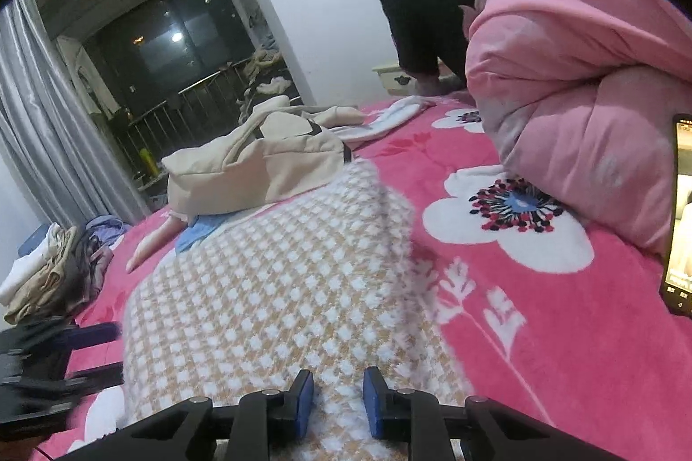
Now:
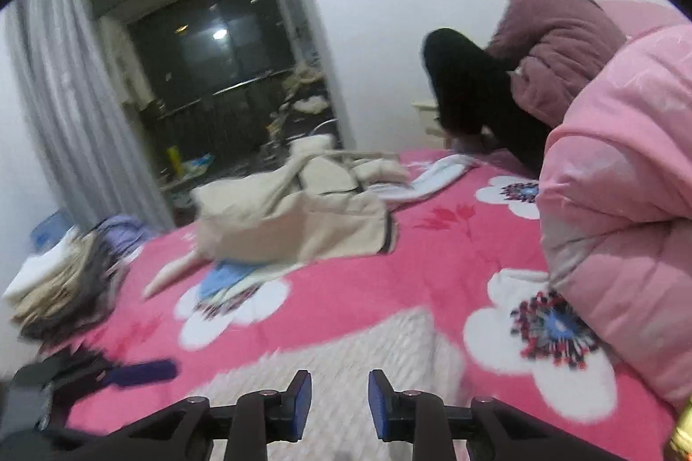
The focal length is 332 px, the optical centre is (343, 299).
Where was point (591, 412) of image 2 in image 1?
[567, 266]
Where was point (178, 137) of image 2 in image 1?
[149, 139]
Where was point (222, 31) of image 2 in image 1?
[180, 33]
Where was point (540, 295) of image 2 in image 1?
[498, 182]
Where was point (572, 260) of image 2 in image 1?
[513, 131]
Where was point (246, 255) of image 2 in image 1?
[216, 207]
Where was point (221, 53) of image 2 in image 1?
[181, 54]
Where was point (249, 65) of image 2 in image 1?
[210, 59]
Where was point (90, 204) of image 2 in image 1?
[71, 214]
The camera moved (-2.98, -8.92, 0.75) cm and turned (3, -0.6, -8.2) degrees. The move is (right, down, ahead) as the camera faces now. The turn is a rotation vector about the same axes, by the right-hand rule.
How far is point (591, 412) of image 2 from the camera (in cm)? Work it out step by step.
In image 1: (567, 266)
Lens distortion: too large to triangulate
Depth by eye: about 21.7 cm
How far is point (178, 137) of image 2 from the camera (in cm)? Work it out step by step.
In image 1: (149, 139)
Lens distortion: too large to triangulate
Depth by eye: about 263.2 cm
